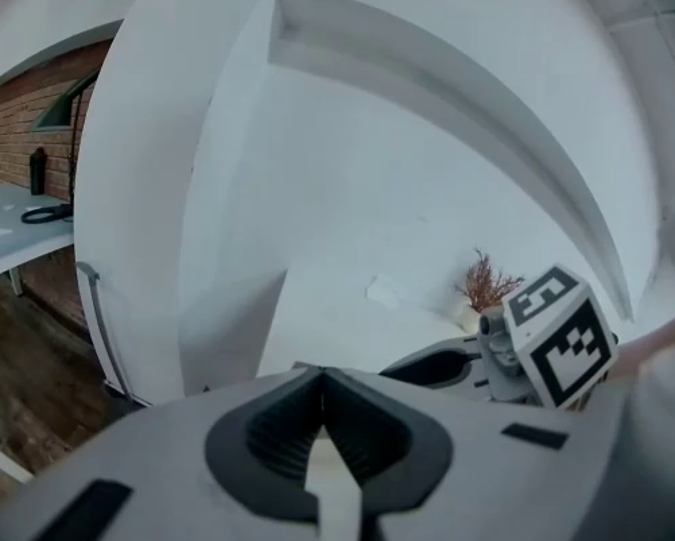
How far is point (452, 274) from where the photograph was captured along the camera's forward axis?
691mm

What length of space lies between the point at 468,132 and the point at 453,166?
134mm

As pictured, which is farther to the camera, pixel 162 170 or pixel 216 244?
pixel 216 244

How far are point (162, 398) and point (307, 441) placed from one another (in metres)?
0.865

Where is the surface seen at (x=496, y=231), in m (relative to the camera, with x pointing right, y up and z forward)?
(0.599, 0.145, 0.656)

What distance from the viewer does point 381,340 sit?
429 millimetres

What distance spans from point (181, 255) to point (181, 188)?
146 mm

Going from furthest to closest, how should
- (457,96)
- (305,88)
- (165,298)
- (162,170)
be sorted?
(457,96) > (305,88) > (165,298) > (162,170)

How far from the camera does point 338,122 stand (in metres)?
0.483

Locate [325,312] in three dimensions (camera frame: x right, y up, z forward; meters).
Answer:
(-0.027, -0.095, 0.455)

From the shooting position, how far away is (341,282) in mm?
647

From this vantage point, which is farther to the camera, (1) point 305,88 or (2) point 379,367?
(1) point 305,88

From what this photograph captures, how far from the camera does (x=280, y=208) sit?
54.7 centimetres

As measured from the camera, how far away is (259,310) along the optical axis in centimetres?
64.9

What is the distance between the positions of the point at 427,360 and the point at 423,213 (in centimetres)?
52.9

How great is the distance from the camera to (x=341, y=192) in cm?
55.2

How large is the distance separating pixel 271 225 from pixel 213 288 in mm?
288

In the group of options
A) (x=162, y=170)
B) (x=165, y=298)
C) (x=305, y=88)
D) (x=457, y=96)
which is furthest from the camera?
(x=457, y=96)

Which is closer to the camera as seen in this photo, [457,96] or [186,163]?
[186,163]

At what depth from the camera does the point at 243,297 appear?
625 mm

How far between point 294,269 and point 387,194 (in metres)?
0.356

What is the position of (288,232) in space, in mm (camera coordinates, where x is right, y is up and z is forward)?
(-141, 110, 574)

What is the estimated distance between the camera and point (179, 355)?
465mm
